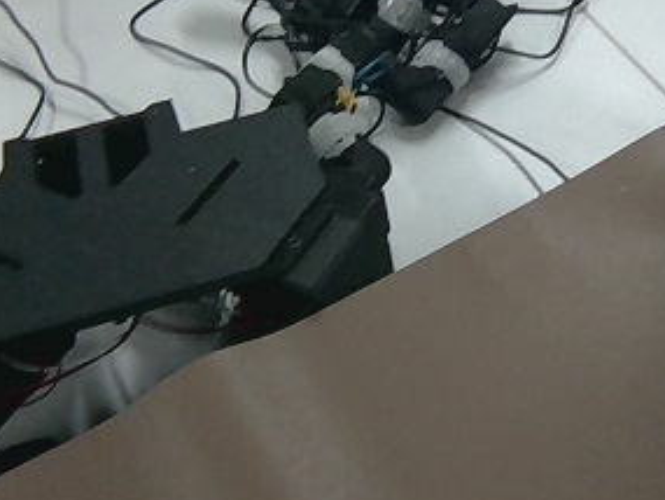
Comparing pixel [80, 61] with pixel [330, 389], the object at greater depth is pixel [80, 61].
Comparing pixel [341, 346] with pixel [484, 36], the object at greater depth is pixel [484, 36].
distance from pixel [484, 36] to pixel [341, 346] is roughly 30.3 cm
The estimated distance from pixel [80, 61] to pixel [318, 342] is 42.3 cm.
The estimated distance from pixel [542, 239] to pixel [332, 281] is 11.2 cm.
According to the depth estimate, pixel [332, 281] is 57.6 cm from the camera.
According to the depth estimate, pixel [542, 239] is 56.5 cm from the camera.
